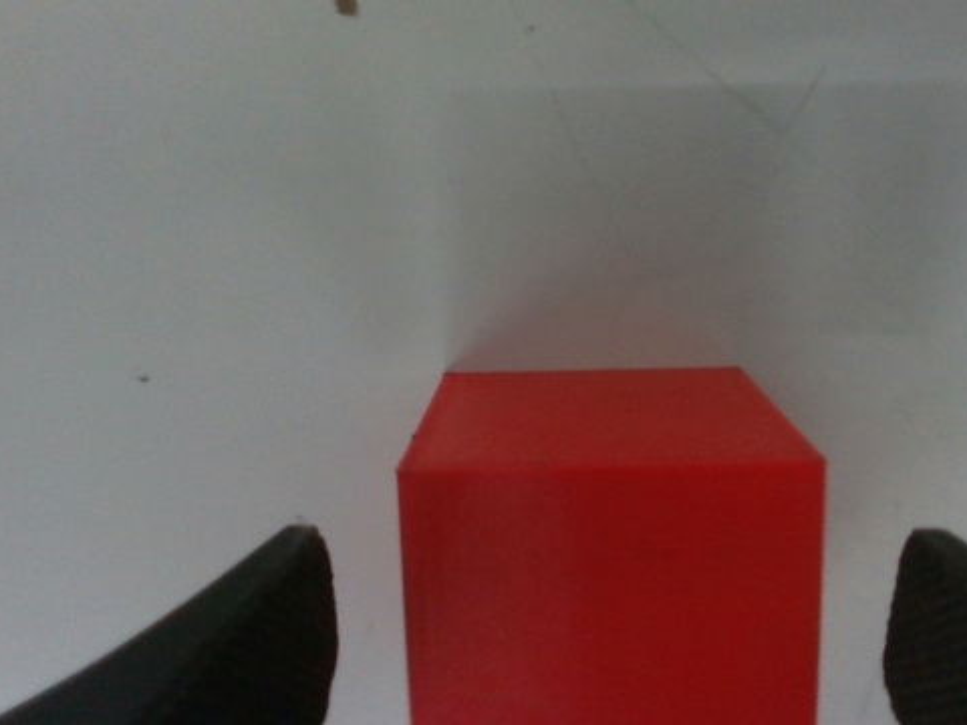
How far do the arm's fingertips sit from the red cube @ 611,534?
-> 14 mm.
